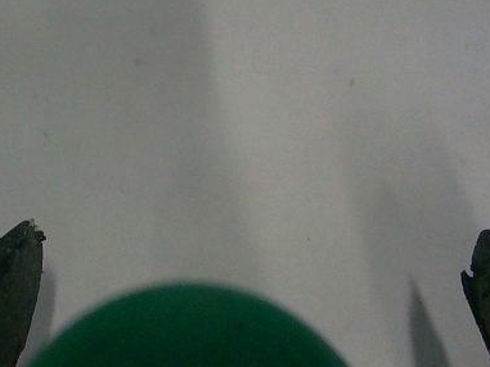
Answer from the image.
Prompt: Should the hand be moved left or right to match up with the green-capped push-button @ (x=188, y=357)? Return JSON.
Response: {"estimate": "left"}

